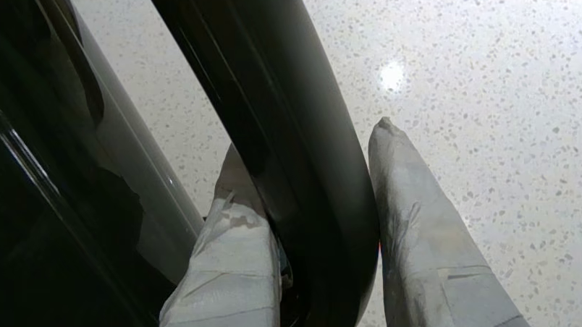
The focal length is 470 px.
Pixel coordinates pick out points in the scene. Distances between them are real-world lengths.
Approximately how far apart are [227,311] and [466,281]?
0.041 m

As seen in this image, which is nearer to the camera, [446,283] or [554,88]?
[446,283]

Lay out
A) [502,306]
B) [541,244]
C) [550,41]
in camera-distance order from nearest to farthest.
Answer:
[502,306] → [541,244] → [550,41]

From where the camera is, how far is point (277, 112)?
0.081 m

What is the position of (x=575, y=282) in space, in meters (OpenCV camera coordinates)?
(0.176, 0.074, 0.287)

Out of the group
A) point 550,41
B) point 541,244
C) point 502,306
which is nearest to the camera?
point 502,306

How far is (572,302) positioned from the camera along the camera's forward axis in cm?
28.2

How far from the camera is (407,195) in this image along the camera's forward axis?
97 mm

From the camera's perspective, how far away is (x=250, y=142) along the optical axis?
0.084 meters

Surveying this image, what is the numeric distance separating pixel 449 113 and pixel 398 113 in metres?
0.038

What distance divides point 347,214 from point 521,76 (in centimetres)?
32.3

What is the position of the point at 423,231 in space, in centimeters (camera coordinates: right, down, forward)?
(2.5, 1.3, 8.9)

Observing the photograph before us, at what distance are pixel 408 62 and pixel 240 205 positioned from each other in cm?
32.1

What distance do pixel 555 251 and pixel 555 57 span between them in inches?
6.18

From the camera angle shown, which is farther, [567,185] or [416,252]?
[567,185]

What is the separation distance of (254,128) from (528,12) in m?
0.384

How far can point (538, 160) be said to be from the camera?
32.7 centimetres

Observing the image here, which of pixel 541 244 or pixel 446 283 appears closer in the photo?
pixel 446 283

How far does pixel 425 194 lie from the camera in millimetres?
97

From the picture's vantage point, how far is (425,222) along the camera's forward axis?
91 mm

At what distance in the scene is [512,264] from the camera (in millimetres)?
298

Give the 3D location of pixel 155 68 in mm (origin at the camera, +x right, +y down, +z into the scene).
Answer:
(-124, -87, 425)

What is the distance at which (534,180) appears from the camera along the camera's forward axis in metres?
0.321
